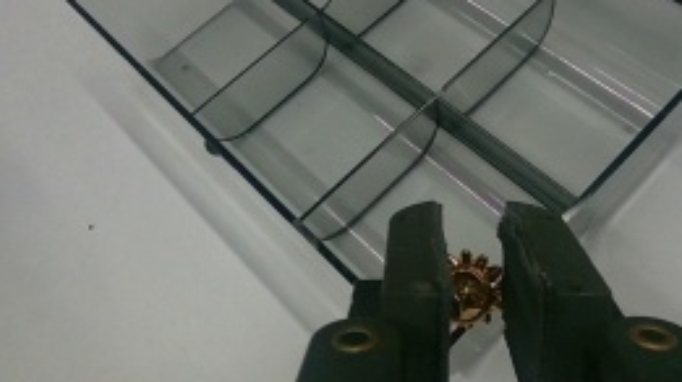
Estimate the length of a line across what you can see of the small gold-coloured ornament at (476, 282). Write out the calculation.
True size ≈ 1.2 cm
Opposite edges: (476, 257), (476, 320)
Size in pixels = 320 - 257 = 63 px
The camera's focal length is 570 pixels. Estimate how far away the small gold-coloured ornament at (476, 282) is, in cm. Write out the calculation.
Distance from the camera = focal length * true size / size in pixels = 570 * 1.2 / 63 = 10.9 cm
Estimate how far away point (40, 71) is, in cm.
24.6
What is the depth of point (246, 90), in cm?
19.9
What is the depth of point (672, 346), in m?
0.069
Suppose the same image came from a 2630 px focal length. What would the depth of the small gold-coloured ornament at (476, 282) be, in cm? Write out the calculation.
Distance from the camera = focal length * true size / size in pixels = 2630 * 1.2 / 63 = 50.1 cm
